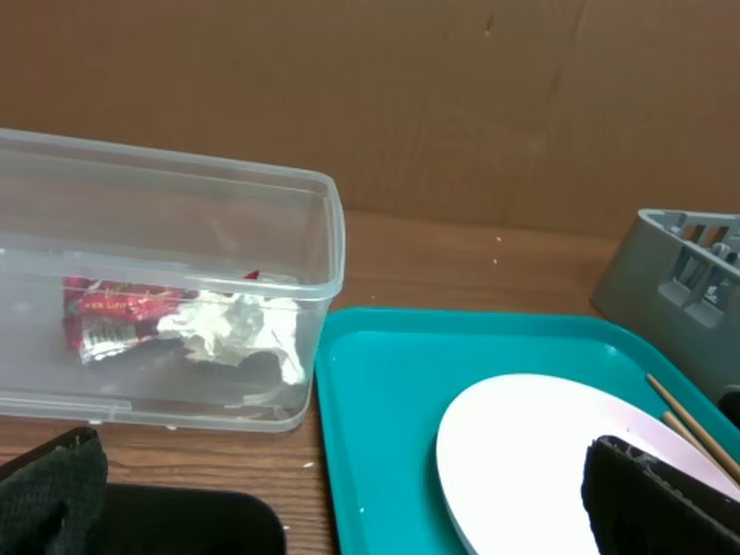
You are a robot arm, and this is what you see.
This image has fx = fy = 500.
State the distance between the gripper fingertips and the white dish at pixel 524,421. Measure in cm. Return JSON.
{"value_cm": 27}
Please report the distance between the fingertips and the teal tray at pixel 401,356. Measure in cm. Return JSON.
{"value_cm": 30}
